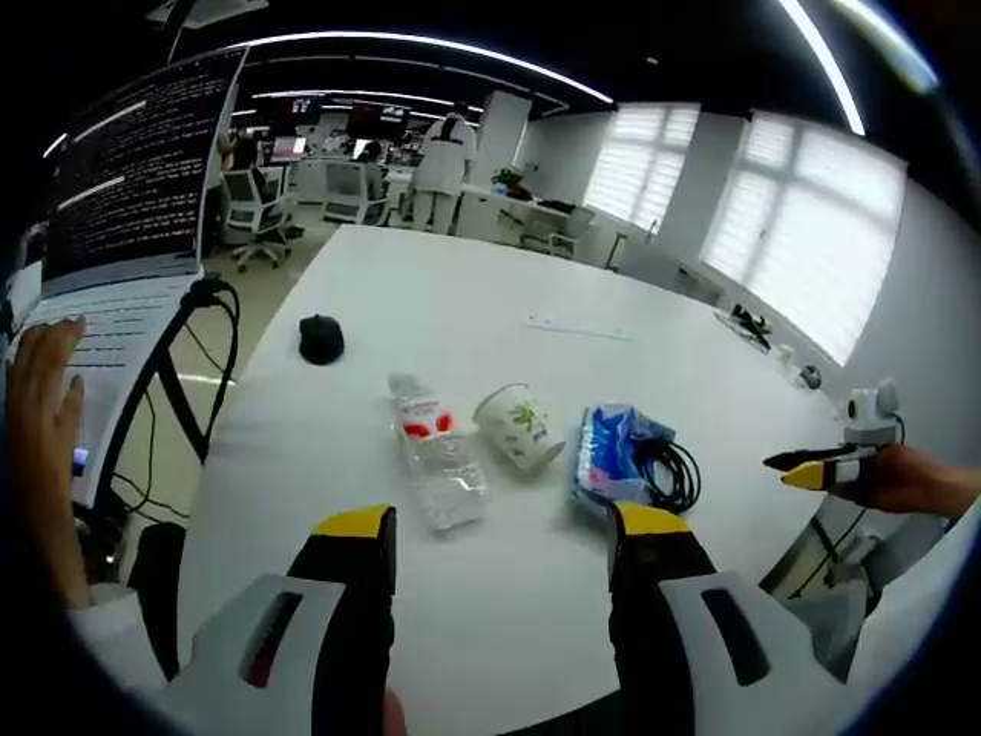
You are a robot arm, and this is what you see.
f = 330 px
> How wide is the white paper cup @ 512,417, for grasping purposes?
approx. 57 mm
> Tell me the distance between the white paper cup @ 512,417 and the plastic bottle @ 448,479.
approx. 87 mm
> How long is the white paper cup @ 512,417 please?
approx. 90 mm
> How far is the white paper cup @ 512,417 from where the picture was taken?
approx. 317 mm
